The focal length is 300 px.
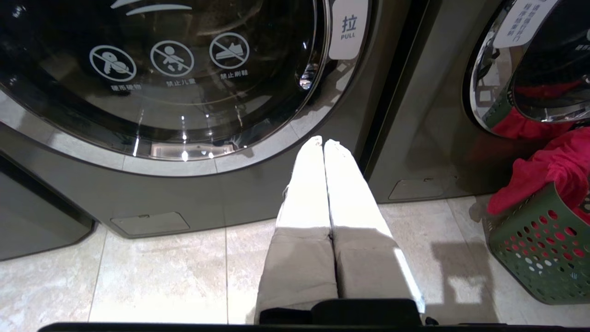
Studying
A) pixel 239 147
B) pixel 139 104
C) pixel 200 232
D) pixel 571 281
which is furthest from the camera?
pixel 200 232

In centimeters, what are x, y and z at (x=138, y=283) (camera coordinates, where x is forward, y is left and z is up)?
(80.4, 41.8, -30.6)

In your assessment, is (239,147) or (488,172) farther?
(488,172)

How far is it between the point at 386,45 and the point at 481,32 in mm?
135

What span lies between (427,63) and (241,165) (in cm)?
38.8

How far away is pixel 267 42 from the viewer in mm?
422

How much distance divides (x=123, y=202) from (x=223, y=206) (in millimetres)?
223

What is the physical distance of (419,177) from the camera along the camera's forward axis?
0.80 m

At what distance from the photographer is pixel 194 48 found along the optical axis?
405mm

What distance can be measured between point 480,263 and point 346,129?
0.58m

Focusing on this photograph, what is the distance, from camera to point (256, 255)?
2.765ft

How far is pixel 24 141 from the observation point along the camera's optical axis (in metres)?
0.48

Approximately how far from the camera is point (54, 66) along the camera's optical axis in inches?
15.38

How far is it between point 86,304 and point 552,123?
1.18 metres

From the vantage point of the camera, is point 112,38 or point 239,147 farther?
point 239,147

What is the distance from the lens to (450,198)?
0.93 m

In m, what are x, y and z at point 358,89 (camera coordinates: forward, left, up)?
(0.530, -0.112, 0.140)

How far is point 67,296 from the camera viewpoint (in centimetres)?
79.1

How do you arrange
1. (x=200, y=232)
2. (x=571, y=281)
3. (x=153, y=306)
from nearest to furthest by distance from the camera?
(x=571, y=281)
(x=153, y=306)
(x=200, y=232)

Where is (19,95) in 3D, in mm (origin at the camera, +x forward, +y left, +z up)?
(404, 370, 99)

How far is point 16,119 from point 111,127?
117 millimetres

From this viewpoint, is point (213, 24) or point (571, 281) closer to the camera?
point (213, 24)

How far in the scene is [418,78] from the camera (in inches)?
21.04
